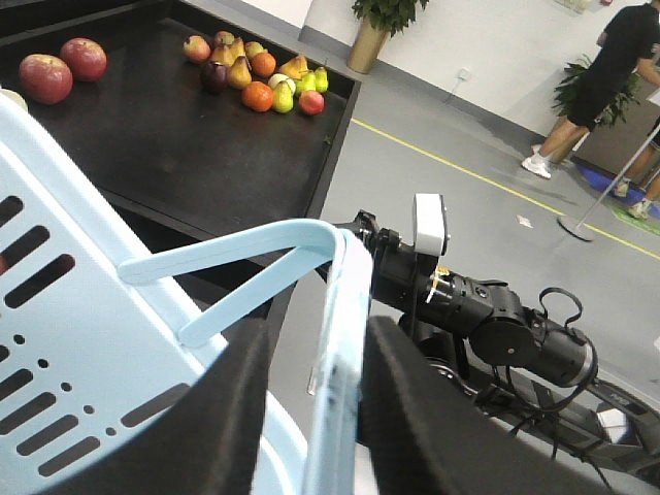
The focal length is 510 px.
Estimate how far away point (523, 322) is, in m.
0.490
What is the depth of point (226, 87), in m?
1.499
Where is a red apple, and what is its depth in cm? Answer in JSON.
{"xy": [46, 77], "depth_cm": 99.6}
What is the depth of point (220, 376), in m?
0.089
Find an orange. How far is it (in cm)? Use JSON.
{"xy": [258, 93], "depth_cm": 141.9}
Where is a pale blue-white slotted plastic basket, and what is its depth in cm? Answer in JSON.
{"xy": [104, 344], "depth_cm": 24.2}
